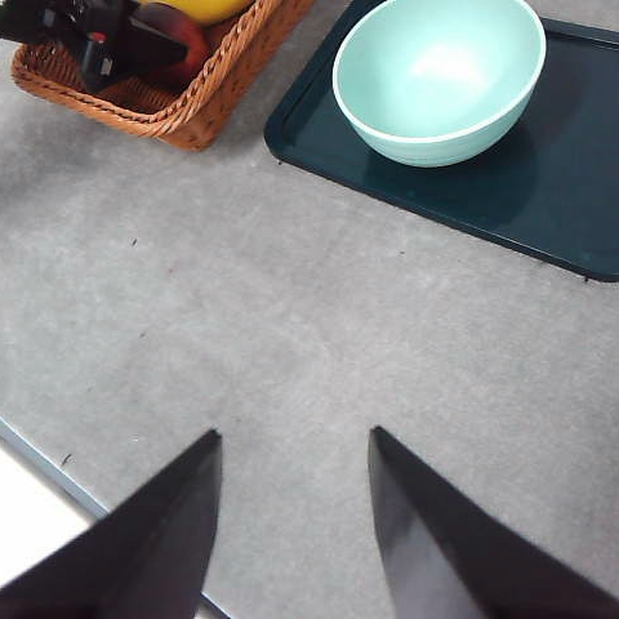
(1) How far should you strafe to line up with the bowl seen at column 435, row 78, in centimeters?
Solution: It comes to 9.6 cm right.
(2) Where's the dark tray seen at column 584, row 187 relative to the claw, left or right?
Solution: Right.
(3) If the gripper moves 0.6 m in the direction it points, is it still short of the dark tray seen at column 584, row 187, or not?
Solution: no
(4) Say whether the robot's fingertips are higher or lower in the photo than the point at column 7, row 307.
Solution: The robot's fingertips are lower in the photo.
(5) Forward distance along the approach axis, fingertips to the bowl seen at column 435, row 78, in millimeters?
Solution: Close to 319 mm.
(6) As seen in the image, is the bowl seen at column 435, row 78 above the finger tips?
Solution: Yes.
